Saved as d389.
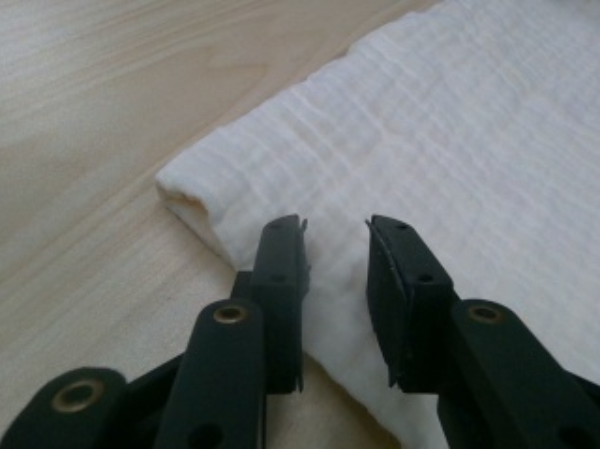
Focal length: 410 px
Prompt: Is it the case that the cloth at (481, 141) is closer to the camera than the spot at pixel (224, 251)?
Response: no

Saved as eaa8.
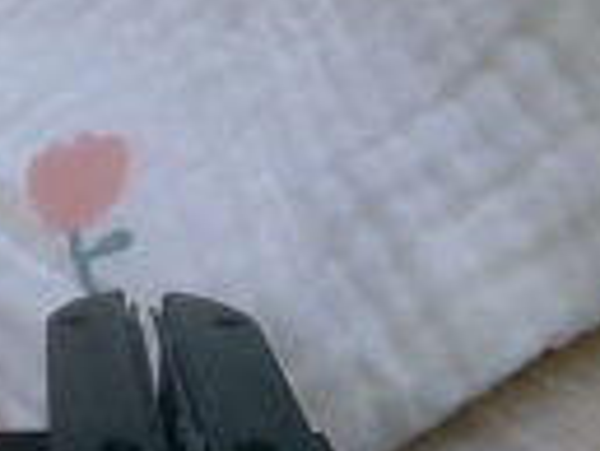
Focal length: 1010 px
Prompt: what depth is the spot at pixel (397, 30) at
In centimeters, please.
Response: That's 14.4cm.

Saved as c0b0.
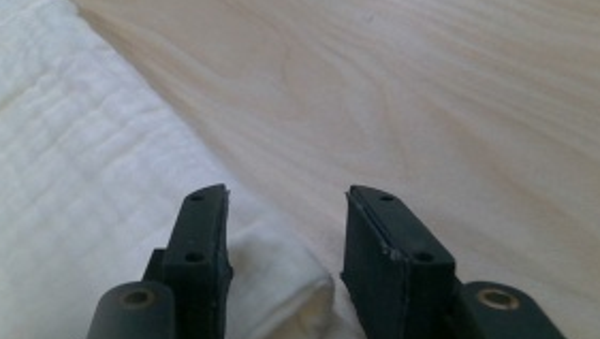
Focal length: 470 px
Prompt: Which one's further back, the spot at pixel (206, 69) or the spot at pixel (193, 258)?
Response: The spot at pixel (206, 69) is farther.

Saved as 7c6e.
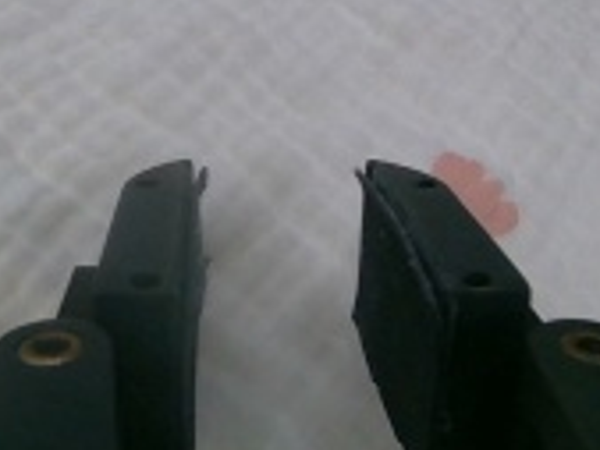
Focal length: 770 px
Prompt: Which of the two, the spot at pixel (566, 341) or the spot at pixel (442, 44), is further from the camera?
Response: Probably the spot at pixel (442, 44).

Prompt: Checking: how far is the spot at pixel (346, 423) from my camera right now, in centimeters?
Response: It's roughly 11.7cm from the lens.

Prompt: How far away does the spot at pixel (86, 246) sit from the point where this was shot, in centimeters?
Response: Roughly 11.5cm from the viewpoint.

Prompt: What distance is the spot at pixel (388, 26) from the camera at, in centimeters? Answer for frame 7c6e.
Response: That's 15.7cm.

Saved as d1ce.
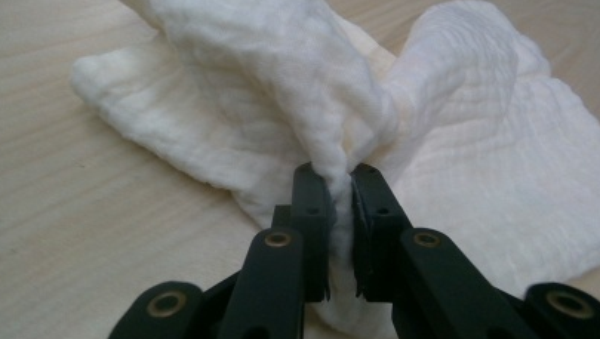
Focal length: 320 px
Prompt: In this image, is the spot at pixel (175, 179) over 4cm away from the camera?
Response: yes

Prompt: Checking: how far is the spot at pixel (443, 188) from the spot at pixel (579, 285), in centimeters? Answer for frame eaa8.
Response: About 1.9cm.

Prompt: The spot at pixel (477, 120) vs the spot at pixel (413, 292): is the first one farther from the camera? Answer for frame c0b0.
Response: yes

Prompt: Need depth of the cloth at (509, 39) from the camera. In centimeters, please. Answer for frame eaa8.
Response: Somewhere near 14.2cm.

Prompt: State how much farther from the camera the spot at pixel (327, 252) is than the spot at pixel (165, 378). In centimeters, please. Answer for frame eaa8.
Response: About 2.4cm.

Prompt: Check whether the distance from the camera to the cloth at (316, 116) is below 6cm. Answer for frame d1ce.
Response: no

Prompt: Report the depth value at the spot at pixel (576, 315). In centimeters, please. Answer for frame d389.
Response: About 10.5cm.

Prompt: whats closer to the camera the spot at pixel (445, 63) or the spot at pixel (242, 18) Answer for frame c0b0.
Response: The spot at pixel (445, 63) sits closer.

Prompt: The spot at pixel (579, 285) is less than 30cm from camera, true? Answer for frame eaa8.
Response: yes

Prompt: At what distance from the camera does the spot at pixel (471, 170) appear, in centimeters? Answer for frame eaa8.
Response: I'd say 13.0cm.

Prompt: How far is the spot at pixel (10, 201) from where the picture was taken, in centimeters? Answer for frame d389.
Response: Looks like 11.3cm.

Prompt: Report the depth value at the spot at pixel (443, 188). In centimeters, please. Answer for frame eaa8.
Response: About 12.9cm from the camera.

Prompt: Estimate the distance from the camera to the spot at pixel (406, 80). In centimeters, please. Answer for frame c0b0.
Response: Estimated at 14.9cm.

